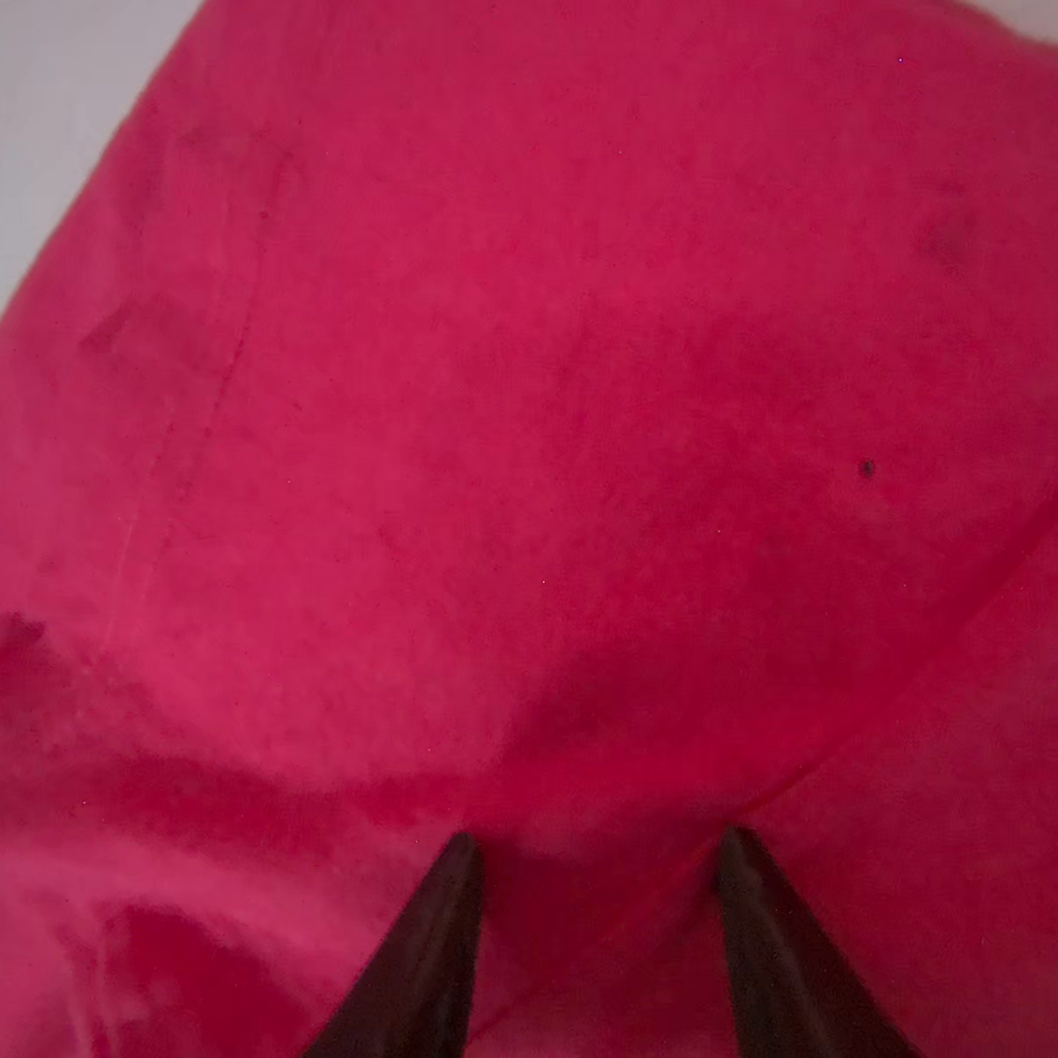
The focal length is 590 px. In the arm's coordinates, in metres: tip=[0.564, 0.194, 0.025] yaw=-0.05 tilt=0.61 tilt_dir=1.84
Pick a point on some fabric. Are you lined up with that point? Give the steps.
Fabric: at (594, 838)
Where the gripper would land if it went straight down: (592, 858)
Error right in the image ≈ 0.000 m
Error up in the image ≈ 0.003 m
Image right, in the arm's axes = (cos(yaw), sin(yaw)) = (cos(-0.05), sin(-0.05)) = (0.999, -0.050)
Image up, in the arm's axes = (-sin(yaw), cos(yaw)) = (0.050, 0.999)
Move = error right * image right + error up * image up = 0.000 * (0.999, -0.050) + 0.003 * (0.050, 0.999) = (0.000, 0.003) m
New position = tip + move = (0.564, 0.194) + (0.000, 0.003) = (0.564, 0.197) m
Distance to move = sqrt(0.000^2 + 0.003^2) = 0.003 m
Lined up (within 0.02 m)? 0.003 < 0.02, so yes
